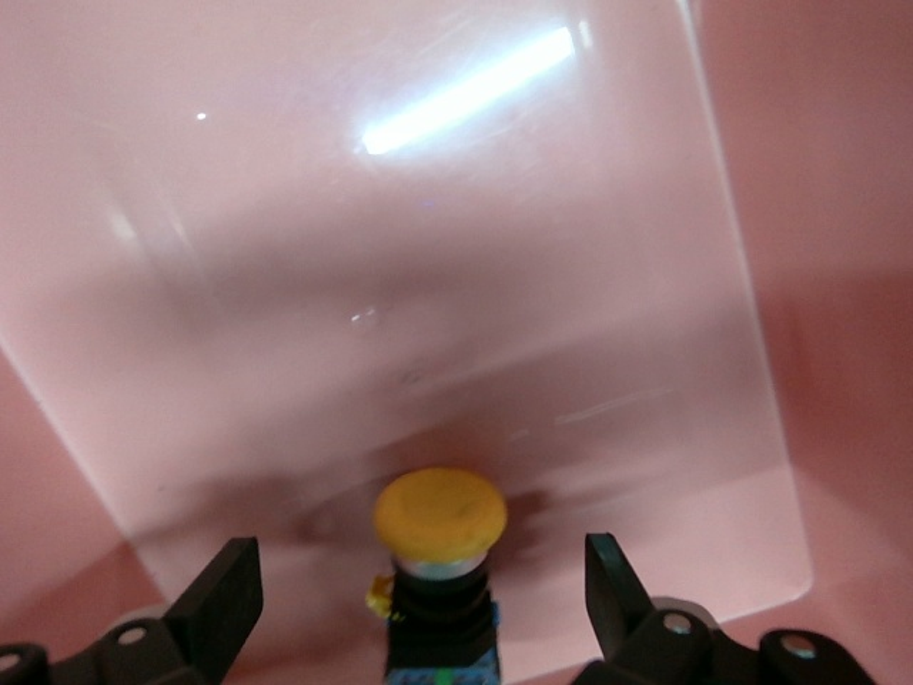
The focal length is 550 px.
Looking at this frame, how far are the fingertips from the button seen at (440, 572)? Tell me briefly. The separation between the fingertips and the button seen at (440, 572) measures 1.0 cm.
